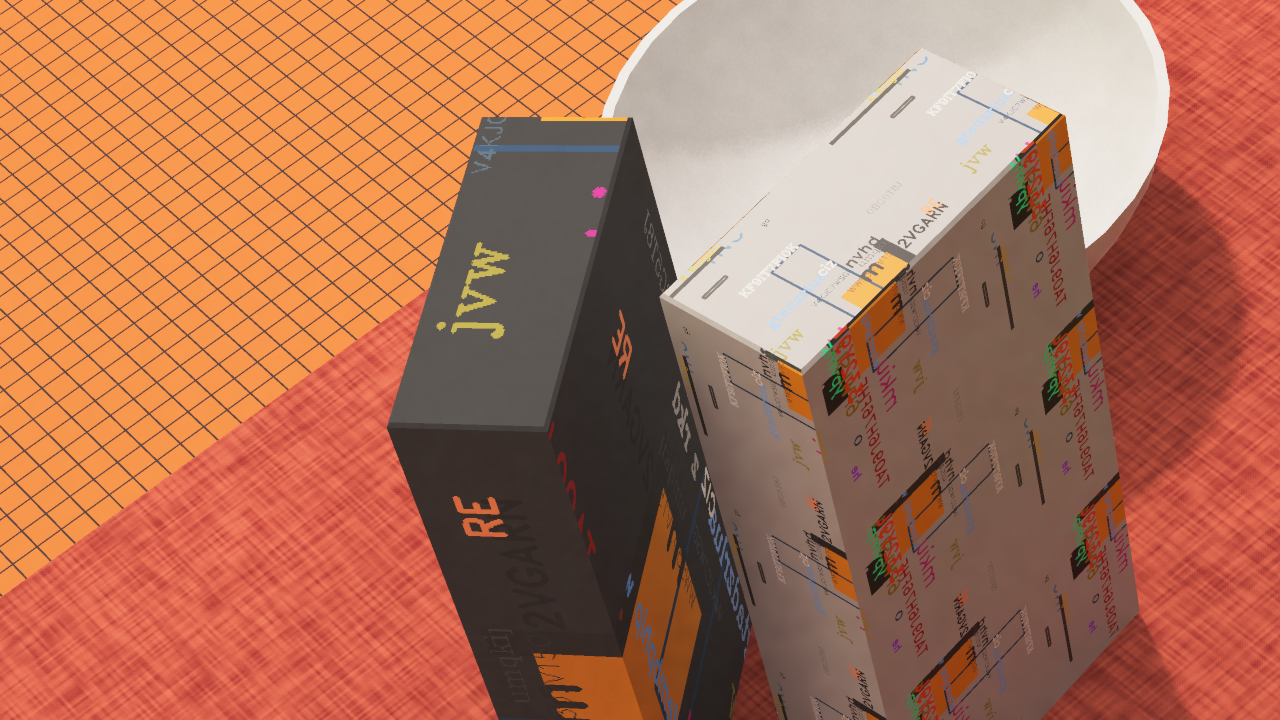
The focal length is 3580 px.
[request] Distance of the box at pixel 568,439 from the lens?
[reply] Roughly 73.9 cm.
[request] Distance of pixel 716,15 from the lens?
[reply] Roughly 98.5 cm.
[request] Distance of pixel 1004,386 from the lens?
[reply] Roughly 77.7 cm.
[request] Distance of pixel 1130,590 from the lens?
[reply] Roughly 86.6 cm.
[request] Distance of pixel 13,472 from the lens?
[reply] Roughly 194.7 cm.
[request] Distance of pixel 951,58 from the lens?
[reply] Roughly 99.2 cm.
